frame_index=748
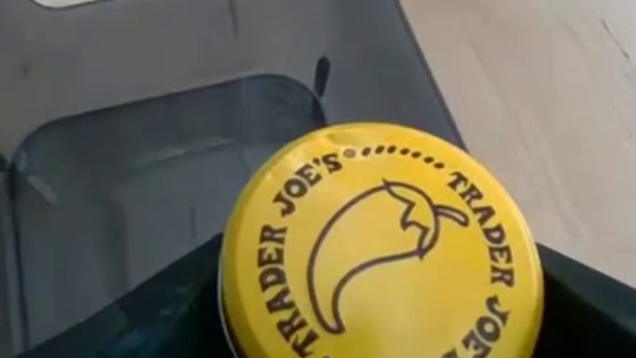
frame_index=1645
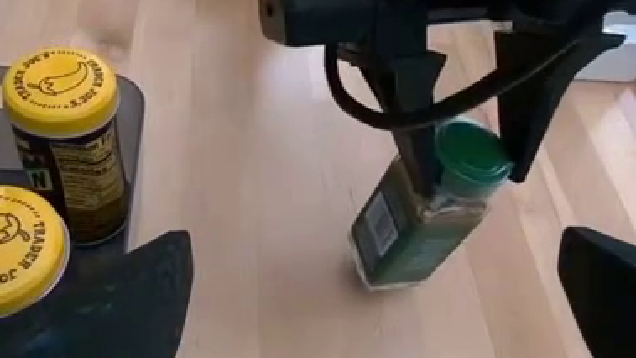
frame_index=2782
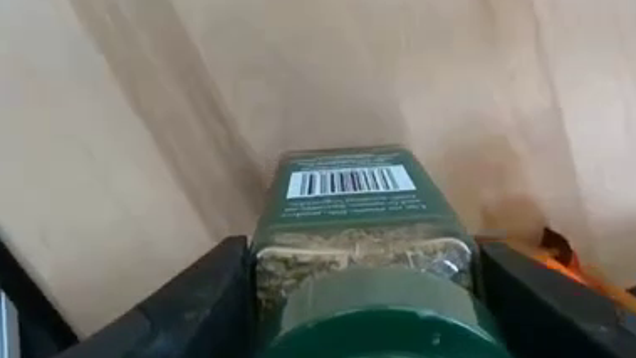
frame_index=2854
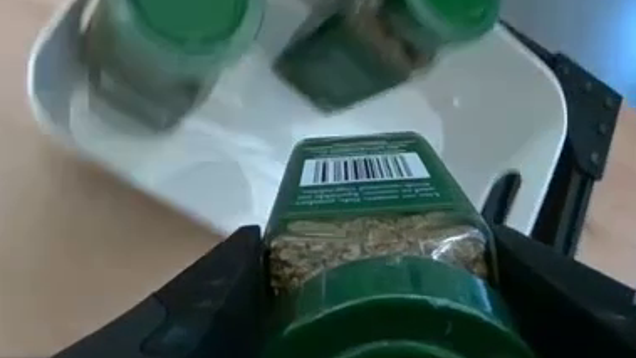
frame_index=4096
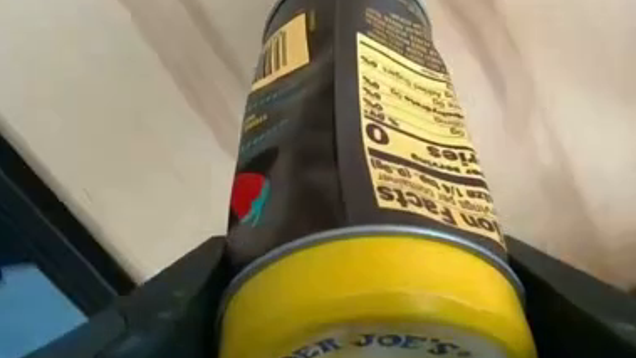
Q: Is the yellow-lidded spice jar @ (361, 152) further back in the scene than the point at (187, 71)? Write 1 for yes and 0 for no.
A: 0
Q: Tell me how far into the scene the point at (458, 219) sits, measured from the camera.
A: 8.1 cm
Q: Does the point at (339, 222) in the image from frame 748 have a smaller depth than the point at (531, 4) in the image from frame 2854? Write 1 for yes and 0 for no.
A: 1
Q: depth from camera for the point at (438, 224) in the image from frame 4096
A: 7.8 cm
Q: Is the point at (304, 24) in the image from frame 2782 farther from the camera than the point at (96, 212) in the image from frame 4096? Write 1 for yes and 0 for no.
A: 0
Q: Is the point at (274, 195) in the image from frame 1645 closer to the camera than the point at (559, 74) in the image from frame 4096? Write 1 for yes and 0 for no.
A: 0
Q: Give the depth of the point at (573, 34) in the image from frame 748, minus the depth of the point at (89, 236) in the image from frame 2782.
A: 3.3 cm
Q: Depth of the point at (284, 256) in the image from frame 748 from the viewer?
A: 7.3 cm
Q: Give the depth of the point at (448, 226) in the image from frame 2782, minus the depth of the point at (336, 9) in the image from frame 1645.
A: -8.9 cm
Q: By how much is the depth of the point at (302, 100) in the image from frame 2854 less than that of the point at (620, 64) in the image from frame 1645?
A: 20.4 cm
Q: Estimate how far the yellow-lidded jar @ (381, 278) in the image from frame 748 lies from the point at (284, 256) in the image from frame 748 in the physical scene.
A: 1.3 cm
